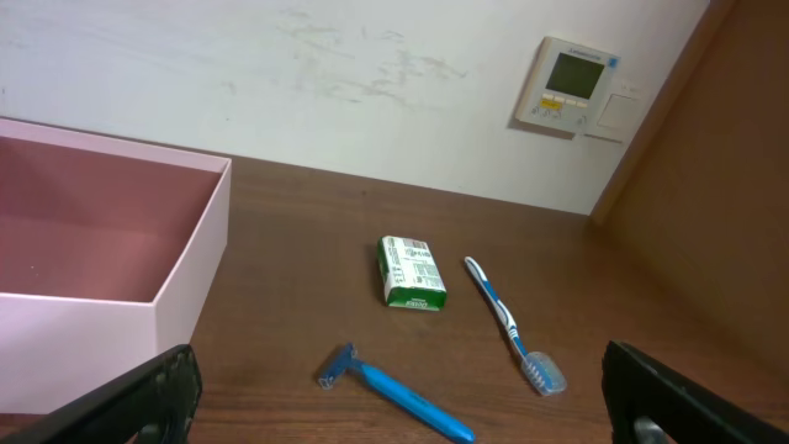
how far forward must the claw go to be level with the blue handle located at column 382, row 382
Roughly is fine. 6 in.
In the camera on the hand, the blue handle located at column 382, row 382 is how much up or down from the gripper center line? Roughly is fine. Down 6 in.
